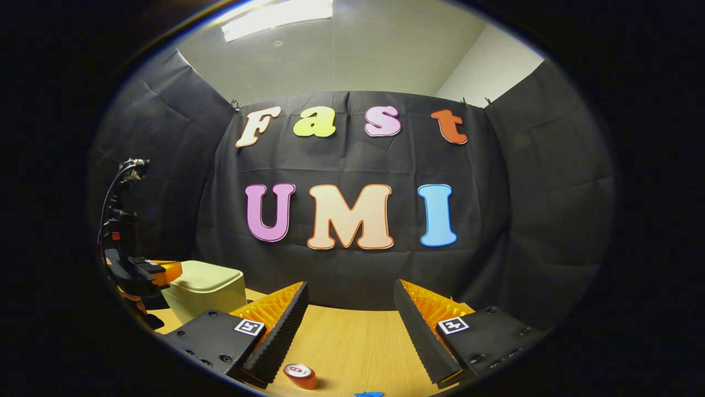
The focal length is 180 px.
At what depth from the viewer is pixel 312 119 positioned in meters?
0.90

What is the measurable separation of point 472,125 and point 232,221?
1.57m

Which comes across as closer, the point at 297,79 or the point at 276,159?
the point at 276,159

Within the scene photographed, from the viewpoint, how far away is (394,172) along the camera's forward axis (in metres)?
0.79

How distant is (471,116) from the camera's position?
0.82 metres

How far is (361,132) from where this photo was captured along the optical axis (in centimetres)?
85.9

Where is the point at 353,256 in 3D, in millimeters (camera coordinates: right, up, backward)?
(3, -258, -718)

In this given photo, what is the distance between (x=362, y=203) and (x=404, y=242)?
268 mm

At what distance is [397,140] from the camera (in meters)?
0.83

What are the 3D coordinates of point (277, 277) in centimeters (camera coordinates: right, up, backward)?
(-36.8, -40.6, -72.7)

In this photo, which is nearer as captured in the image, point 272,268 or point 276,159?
point 272,268

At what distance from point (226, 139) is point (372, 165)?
1.06m

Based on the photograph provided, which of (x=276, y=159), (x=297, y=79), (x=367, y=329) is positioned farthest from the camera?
(x=297, y=79)

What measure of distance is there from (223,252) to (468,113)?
1.85m

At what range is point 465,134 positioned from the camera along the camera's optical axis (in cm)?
80.3

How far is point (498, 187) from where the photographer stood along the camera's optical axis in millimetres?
695

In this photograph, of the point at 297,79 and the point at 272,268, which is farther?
the point at 297,79

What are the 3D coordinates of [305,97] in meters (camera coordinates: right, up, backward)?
(-0.324, 0.836, -0.970)

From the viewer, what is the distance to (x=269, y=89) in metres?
1.92

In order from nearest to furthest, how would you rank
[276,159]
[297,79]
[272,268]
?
[272,268] → [276,159] → [297,79]

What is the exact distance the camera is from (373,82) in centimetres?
192.5

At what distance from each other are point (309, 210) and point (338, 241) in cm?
20.4

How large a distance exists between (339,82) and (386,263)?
2.61 m
